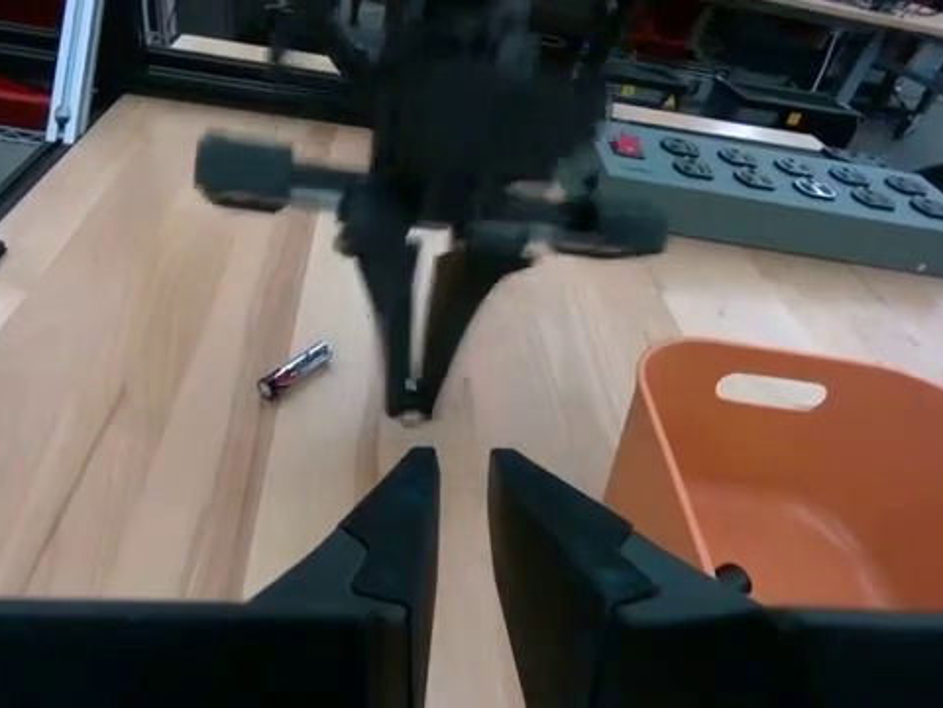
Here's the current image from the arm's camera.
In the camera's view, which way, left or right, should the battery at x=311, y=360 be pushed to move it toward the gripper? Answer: right
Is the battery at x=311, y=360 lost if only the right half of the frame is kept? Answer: yes
